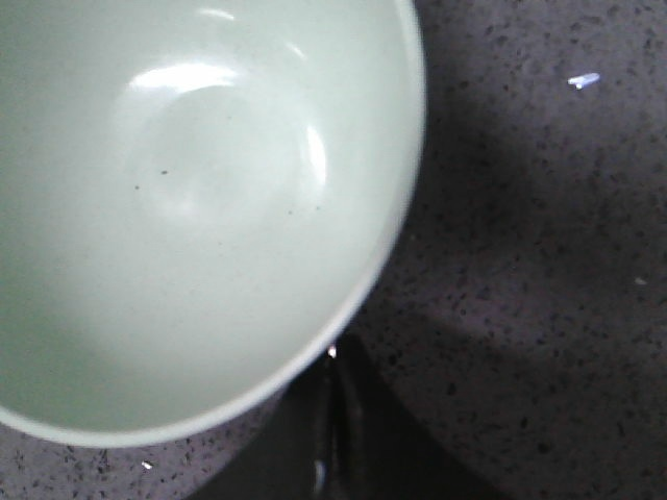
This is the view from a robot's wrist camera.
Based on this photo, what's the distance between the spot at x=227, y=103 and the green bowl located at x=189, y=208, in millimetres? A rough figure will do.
33mm.
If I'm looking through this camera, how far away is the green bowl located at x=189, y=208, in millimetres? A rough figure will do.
151mm.
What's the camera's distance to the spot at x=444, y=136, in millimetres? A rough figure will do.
148mm.
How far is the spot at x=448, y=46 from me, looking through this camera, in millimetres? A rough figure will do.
150mm.
